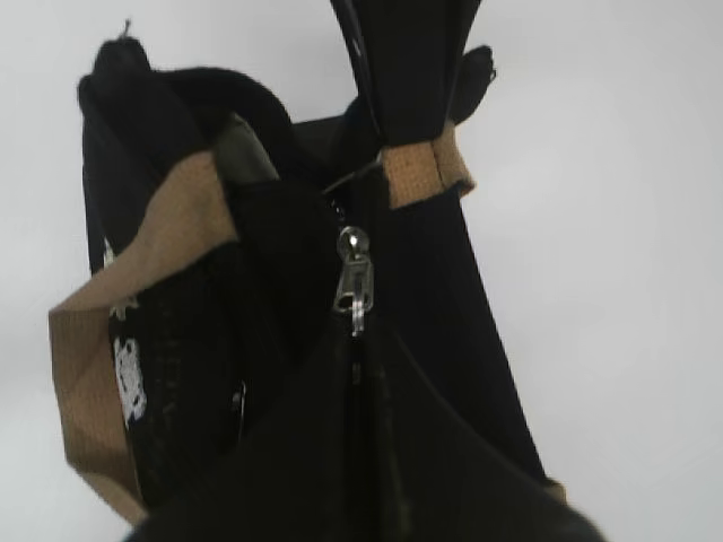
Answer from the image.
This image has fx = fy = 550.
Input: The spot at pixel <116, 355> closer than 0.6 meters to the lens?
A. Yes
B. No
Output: A
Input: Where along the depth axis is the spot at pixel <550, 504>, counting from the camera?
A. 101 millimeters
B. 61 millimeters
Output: B
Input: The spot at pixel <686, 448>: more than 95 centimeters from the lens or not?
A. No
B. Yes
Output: A
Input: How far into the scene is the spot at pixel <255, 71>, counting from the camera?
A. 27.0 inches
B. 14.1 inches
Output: B
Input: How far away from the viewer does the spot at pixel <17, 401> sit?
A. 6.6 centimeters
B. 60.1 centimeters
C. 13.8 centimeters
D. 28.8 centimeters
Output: D
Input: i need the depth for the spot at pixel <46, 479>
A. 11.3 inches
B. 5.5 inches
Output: A
